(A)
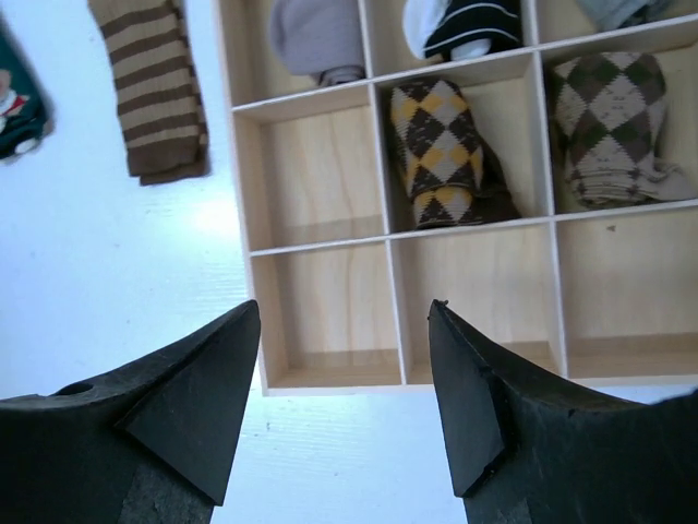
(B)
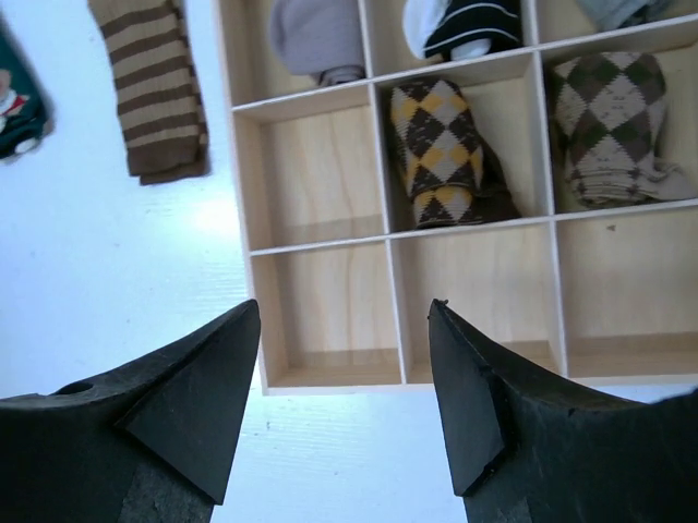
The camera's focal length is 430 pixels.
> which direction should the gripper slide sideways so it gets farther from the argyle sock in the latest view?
left
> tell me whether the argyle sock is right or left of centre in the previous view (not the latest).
right
